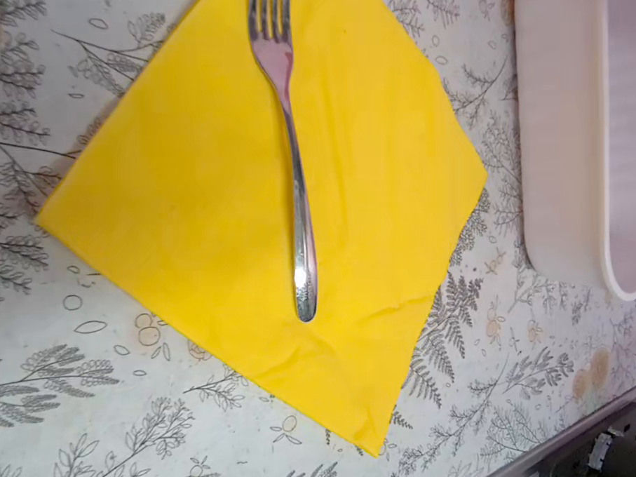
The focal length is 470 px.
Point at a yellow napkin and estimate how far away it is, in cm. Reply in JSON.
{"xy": [170, 206], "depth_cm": 19.5}
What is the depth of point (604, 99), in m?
0.28
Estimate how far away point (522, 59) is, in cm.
32.6
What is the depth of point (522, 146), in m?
0.34
